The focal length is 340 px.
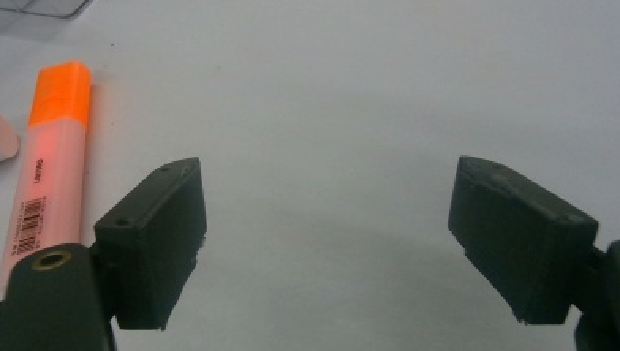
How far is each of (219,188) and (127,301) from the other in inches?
3.20

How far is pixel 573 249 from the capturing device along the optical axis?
6.7cm

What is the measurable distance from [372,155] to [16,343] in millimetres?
126

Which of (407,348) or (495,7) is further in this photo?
(495,7)

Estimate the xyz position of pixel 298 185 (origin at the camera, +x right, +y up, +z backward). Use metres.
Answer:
(-0.005, -0.004, -0.144)

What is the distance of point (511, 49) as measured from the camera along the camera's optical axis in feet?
0.554

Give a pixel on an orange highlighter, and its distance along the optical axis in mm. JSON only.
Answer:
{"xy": [52, 163], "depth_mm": 144}

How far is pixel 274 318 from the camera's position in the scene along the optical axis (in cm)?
11.9

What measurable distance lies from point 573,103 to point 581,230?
0.112m

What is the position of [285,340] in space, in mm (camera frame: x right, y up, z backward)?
(-8, -56, -115)

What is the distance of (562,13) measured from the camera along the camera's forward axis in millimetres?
177

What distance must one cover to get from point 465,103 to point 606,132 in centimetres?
5.5

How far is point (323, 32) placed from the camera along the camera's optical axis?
0.189 meters

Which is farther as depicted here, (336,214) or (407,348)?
(336,214)

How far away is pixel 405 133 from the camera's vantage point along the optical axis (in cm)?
15.1

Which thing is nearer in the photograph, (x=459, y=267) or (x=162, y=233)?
(x=162, y=233)

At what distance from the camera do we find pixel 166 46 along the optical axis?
0.648ft

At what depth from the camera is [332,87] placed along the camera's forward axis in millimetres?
168
